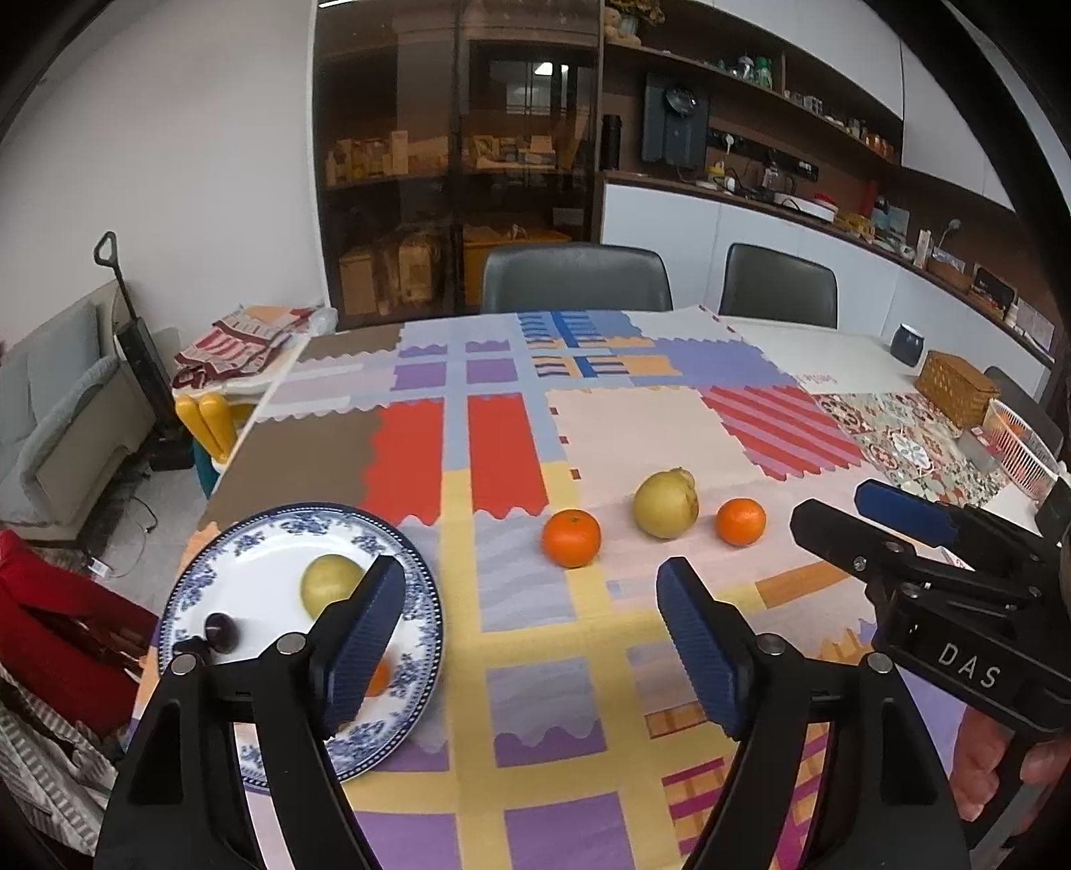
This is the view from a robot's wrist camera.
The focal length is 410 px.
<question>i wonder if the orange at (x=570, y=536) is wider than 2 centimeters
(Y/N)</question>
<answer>Y</answer>
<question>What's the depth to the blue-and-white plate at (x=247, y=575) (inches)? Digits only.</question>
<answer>9.8</answer>
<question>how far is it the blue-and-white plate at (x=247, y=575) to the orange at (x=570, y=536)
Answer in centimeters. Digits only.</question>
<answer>24.4</answer>
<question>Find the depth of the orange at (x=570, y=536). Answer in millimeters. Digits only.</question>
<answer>266</answer>
